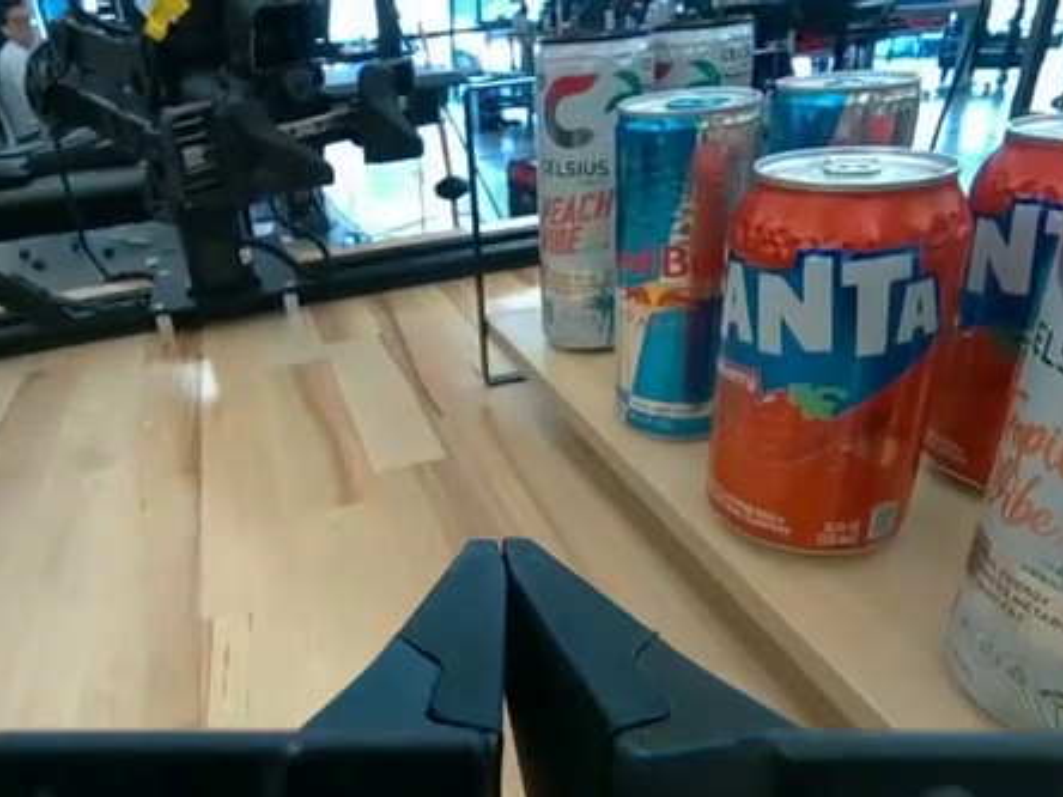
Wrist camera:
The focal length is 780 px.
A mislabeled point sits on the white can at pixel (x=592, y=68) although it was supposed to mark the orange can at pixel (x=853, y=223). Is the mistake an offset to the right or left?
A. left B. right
A.
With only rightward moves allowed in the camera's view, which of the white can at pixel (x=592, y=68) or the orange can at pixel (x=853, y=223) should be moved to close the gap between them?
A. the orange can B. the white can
B.
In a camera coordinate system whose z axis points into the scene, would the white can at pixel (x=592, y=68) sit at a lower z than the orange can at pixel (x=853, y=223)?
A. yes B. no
B.
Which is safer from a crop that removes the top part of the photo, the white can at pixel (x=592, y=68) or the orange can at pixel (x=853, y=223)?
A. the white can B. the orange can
B.
